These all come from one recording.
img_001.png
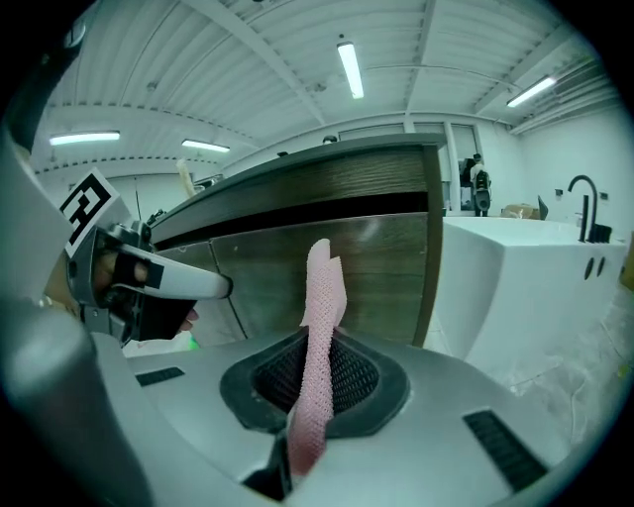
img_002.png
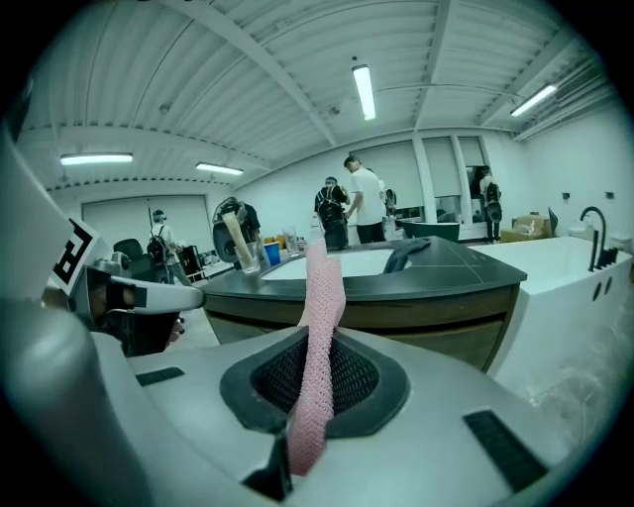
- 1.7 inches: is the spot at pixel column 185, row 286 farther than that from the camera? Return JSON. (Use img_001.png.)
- {"value": true}
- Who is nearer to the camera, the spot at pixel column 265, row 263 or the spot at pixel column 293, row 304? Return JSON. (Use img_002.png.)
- {"value": "spot at pixel column 293, row 304"}
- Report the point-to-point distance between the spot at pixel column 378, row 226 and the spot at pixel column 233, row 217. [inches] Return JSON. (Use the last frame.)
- {"value_in": 67.7}
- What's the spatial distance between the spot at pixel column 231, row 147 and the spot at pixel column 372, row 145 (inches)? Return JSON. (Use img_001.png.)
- {"value_in": 187.0}
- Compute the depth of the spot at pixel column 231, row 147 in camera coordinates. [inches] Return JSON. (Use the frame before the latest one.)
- {"value_in": 126.2}
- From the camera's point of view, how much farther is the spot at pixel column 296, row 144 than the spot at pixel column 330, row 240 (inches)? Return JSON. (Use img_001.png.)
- {"value_in": 125.0}
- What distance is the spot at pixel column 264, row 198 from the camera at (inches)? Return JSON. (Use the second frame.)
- {"value_in": 169.0}
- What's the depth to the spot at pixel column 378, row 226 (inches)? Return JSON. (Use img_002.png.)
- {"value_in": 70.4}
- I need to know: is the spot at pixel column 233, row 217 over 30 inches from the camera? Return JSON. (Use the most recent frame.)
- {"value": false}
